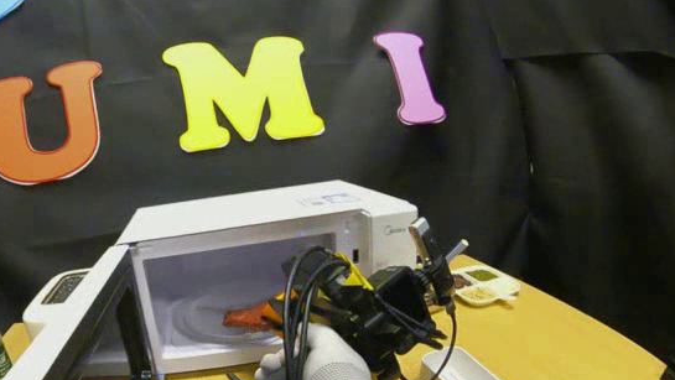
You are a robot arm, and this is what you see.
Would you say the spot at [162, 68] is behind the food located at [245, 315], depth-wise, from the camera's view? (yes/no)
yes
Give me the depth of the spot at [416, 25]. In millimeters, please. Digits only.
1044
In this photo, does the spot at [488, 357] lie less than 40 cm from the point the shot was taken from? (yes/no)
no
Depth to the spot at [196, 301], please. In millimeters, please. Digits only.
626
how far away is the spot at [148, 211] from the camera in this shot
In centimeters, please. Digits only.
61.2
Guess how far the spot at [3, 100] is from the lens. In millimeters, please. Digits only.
604
